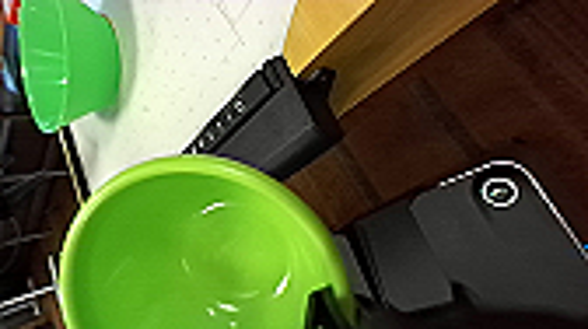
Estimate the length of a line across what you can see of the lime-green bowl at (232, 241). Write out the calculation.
True size ≈ 12.1 cm
Opposite edges: (68, 241), (330, 241)
Size in pixels = 330 - 68 = 262 px
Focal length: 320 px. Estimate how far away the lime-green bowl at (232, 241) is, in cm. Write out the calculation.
Depth = focal length * true size / size in pixels = 320 * 12.1 / 262 = 14.8 cm
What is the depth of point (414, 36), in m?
0.25
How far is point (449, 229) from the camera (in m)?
0.64
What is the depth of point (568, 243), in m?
0.52
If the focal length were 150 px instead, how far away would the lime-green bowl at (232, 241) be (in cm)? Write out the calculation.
Depth = focal length * true size / size in pixels = 150 * 12.1 / 262 = 6.9 cm
